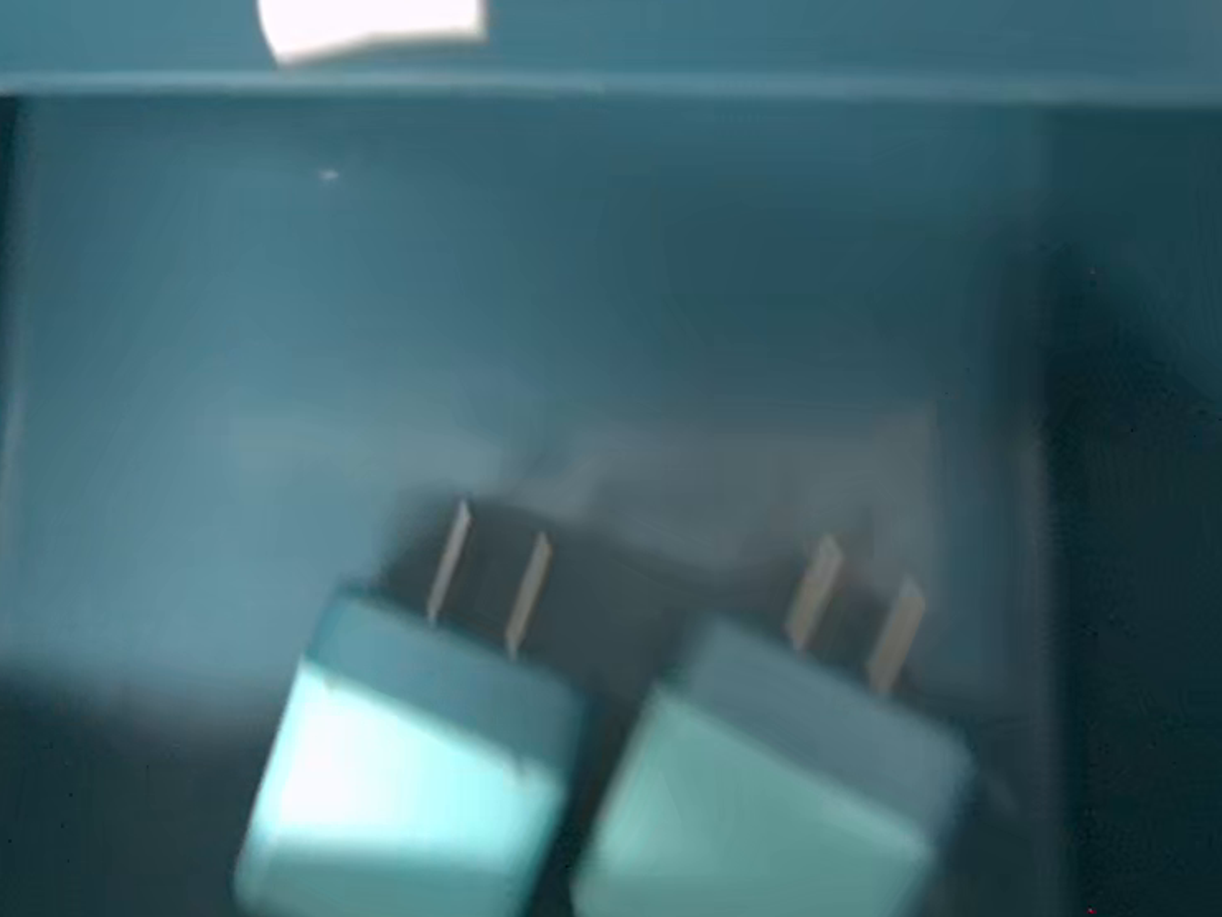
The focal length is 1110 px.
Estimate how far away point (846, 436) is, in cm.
18.3
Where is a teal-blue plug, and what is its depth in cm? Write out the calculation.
Location: (408, 810)
Edge pixels: (291, 691), (565, 797)
Size in the image = sqrt((565 - 291)^2 + (797 - 691)^2) = 294 px
True size: about 4.1 cm
Distance = focal length * true size / size in the image = 1110 * 4.1 / 294 = 15.5 cm
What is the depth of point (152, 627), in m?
0.19
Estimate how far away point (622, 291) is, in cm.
18.4
